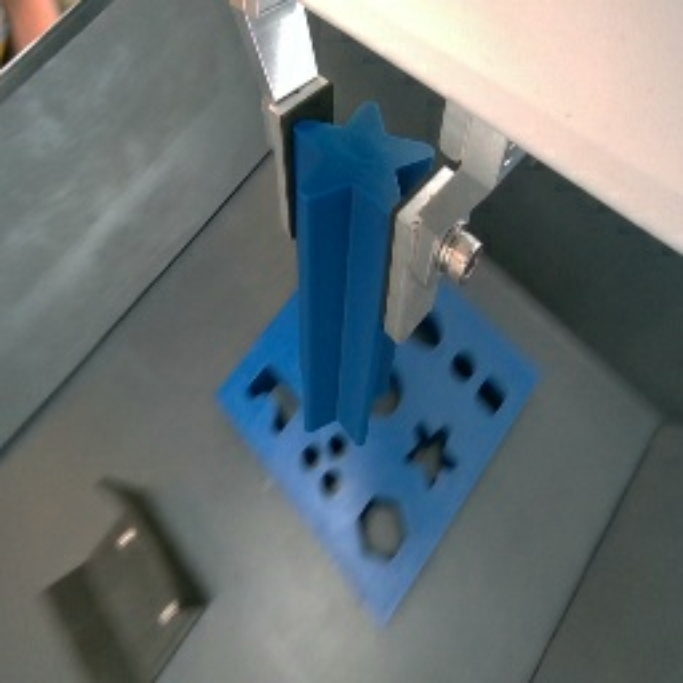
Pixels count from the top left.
Q: What's the distance to the spot at (222, 404) from the camera position in centimetres?
A: around 42.0 centimetres
Q: Say the depth of the spot at (356, 169). Report lengths in centimetres.
A: around 12.3 centimetres
Q: Let me know the depth of the spot at (494, 350). Report lengths in centimetres.
A: around 40.7 centimetres
Q: How far does the spot at (646, 465) lie from the point of view of this shot in centimetres?
A: around 39.9 centimetres
Q: What's the straight distance from the spot at (22, 209) over to the spot at (108, 641) in centimetres?
A: around 35.7 centimetres
Q: Figure out whether the spot at (108, 641) or the spot at (22, 209) is nearer the camera.
A: the spot at (108, 641)
